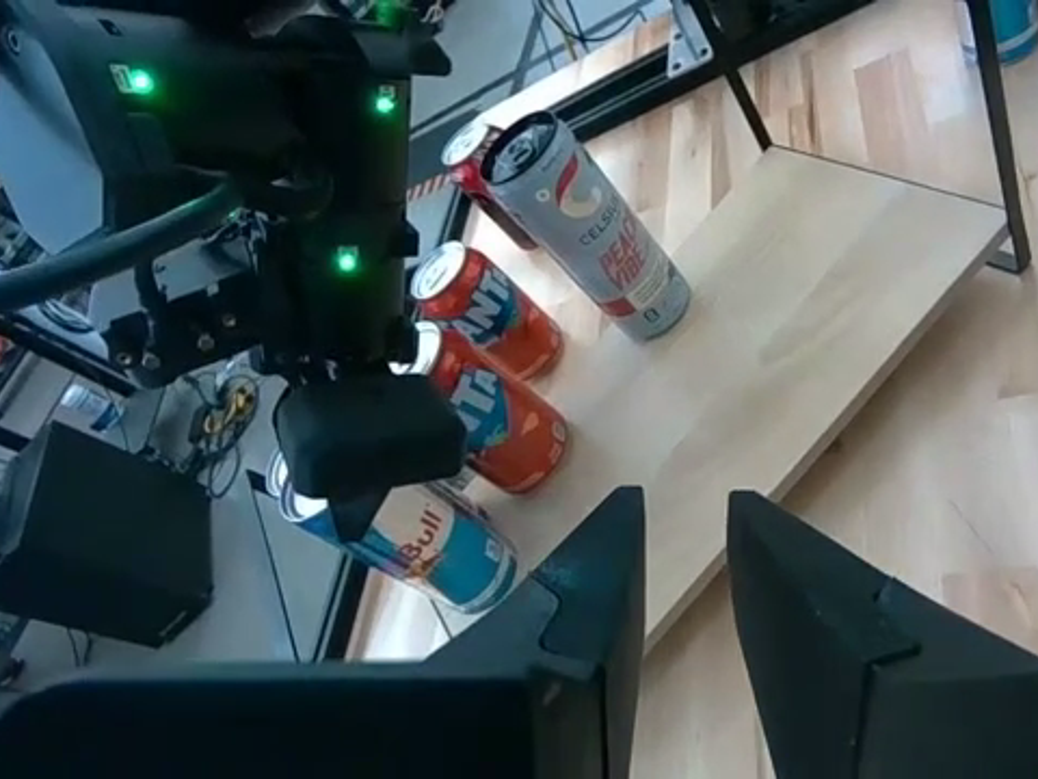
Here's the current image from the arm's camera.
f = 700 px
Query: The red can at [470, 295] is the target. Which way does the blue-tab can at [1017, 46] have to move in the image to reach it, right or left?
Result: Left
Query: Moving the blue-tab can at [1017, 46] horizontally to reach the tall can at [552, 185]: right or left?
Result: Left
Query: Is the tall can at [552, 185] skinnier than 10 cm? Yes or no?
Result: Yes
